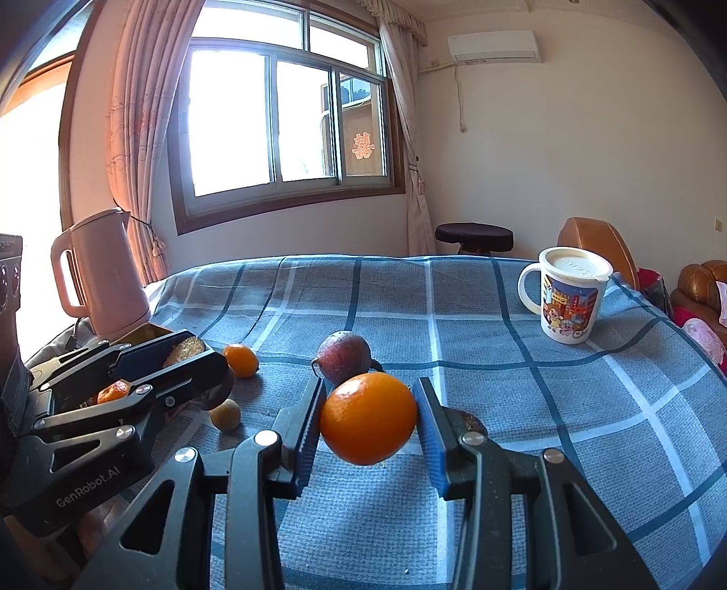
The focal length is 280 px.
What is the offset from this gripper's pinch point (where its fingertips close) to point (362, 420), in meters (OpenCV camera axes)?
(-0.003, 0.002, -0.034)

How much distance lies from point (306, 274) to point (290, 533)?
1.189 feet

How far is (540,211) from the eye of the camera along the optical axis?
186.1 centimetres

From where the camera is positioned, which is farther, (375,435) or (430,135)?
(430,135)

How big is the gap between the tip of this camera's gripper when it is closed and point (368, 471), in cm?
8.3

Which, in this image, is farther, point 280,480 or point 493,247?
point 493,247

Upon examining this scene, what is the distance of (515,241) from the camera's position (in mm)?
2110

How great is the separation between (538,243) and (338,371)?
2371 millimetres

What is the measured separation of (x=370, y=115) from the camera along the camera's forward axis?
1.920m

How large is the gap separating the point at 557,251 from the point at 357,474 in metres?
0.345

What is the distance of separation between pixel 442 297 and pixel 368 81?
2273mm

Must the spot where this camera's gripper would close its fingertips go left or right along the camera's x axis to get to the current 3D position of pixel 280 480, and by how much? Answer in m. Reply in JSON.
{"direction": "left", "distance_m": 0.025}

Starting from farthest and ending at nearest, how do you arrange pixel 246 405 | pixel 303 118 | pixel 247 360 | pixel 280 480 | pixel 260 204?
pixel 303 118, pixel 260 204, pixel 247 360, pixel 246 405, pixel 280 480

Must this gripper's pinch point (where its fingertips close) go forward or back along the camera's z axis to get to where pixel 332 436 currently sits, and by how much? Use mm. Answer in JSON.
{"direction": "back", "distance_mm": 33}

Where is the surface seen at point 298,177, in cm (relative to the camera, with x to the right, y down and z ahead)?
(-42.6, -85.1, 157.6)

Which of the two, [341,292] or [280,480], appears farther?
[341,292]

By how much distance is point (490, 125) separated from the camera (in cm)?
180.7

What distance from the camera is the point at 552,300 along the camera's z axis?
0.903ft

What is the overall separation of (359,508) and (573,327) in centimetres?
29.9

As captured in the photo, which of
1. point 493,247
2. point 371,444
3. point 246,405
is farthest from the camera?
point 493,247

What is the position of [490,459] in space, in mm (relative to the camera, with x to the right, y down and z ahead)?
(35, 42, 66)

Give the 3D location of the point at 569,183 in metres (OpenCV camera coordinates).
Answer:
(1.611, -1.032, 1.605)

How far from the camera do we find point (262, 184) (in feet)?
4.394

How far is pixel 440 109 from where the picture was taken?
1988 millimetres

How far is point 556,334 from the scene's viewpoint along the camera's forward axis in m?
0.288

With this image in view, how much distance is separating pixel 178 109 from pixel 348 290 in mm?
1274

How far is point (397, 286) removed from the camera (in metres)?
0.395
